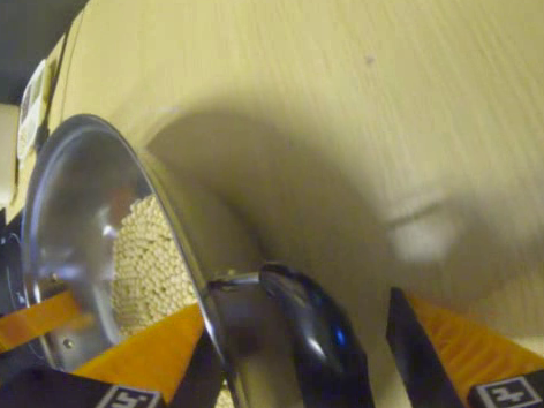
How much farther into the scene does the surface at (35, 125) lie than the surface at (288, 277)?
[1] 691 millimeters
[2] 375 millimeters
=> 2
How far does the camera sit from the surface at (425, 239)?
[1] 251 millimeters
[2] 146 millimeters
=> 2
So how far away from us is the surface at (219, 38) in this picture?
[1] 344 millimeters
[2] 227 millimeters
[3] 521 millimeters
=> 2
